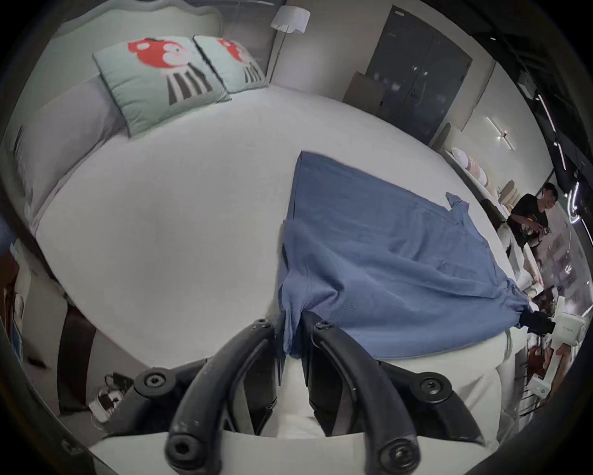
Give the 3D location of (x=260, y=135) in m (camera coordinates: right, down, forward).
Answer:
(-0.078, -0.222, 0.346)

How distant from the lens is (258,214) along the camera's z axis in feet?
0.695

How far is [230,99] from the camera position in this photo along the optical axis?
0.517 m

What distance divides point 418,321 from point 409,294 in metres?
0.035

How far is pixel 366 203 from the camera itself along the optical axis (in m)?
0.262

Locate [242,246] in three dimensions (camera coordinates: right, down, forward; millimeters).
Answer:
(-56, 9, 182)

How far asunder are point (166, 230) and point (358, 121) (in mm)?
878

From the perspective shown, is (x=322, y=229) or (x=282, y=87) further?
(x=282, y=87)

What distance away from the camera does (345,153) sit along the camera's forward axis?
38.8cm

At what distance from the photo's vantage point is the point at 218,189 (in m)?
0.222

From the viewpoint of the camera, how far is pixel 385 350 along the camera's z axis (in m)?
0.136

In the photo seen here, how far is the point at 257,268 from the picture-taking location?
17.1 centimetres

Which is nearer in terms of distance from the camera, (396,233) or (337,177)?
(396,233)

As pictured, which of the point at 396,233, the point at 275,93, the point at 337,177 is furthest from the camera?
the point at 275,93

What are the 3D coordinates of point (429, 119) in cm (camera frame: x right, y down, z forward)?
(212.5, -188.7, 189.9)

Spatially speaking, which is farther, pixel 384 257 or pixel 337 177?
pixel 337 177

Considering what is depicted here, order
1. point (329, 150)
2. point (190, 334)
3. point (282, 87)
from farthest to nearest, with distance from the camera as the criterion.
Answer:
point (282, 87) → point (329, 150) → point (190, 334)

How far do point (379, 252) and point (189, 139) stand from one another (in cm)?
39.4

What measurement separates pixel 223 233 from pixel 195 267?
4.8 centimetres

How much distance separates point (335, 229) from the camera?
0.211 meters

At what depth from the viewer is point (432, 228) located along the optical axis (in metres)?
0.273

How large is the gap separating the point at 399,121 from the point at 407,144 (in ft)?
7.198

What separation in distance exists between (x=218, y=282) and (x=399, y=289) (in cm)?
19.5
